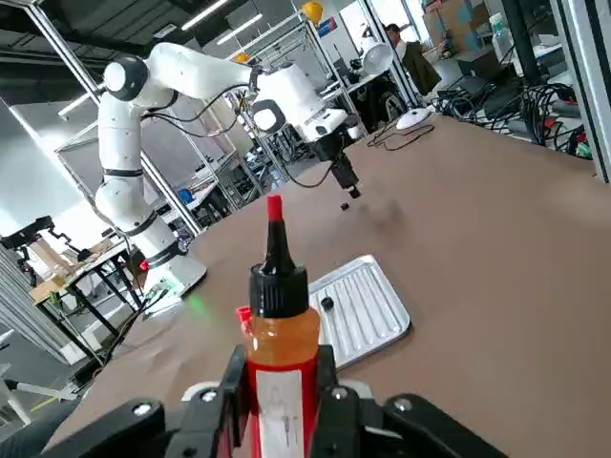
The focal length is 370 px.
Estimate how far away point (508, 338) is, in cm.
42.4
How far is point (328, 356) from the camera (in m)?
0.137
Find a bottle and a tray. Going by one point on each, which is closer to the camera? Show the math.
Bottle: at (281, 331), depth ≈ 12.6 cm
Tray: at (368, 319), depth ≈ 57.5 cm
Comparison: 12.6 < 57.5
Closer: bottle
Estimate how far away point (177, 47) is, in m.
0.865
